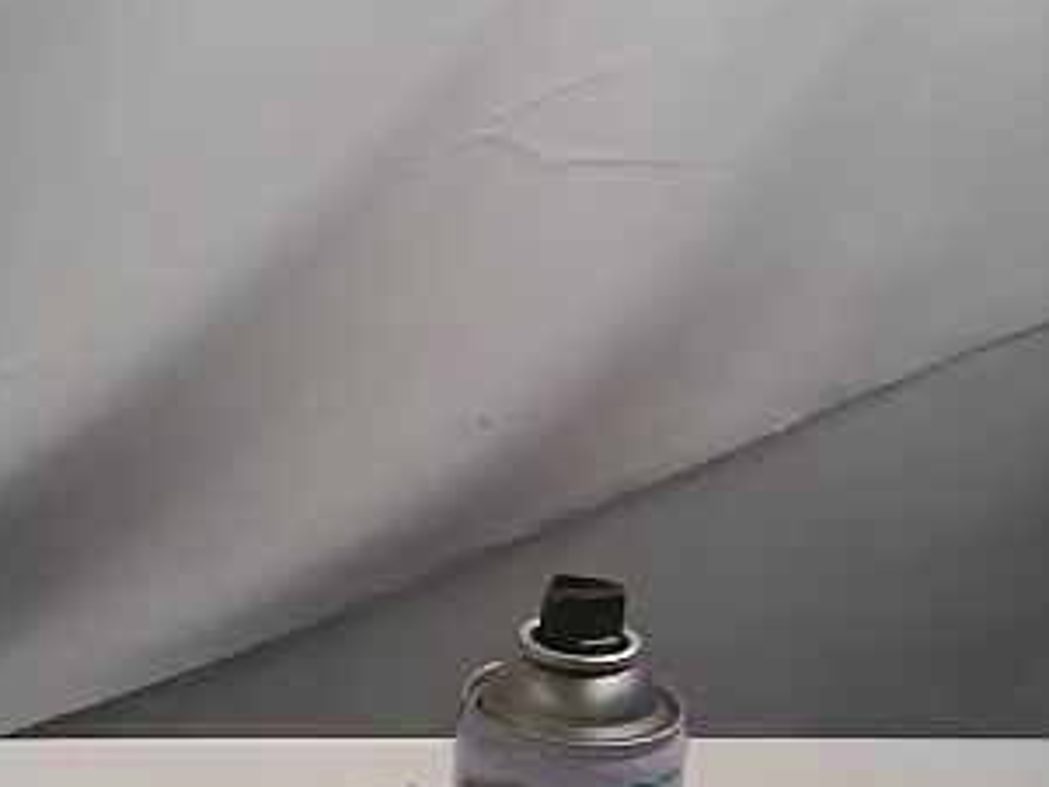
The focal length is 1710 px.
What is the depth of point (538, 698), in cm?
42.3
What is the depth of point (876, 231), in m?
0.980
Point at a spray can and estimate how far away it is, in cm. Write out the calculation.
Position in the image: (587, 781)
Opposite edges: (453, 750), (682, 776)
Size in pixels = sqrt((682 - 453)^2 + (776 - 750)^2) = 230 px
Actual size: about 5.8 cm
Depth = focal length * actual size / size in pixels = 1710 * 5.8 / 230 = 43.1 cm
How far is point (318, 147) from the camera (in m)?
0.865
